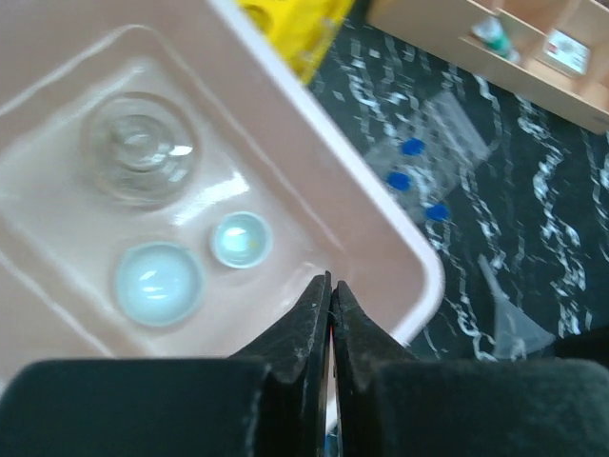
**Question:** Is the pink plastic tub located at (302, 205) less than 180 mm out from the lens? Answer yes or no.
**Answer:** No

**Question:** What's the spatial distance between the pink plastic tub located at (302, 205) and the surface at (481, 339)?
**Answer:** 254 mm

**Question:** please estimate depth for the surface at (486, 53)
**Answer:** 386 mm

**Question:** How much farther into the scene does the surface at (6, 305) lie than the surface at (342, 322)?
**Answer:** 143 mm

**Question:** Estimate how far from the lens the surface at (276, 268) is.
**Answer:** 368 mm

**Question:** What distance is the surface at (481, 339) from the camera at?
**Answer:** 429 mm

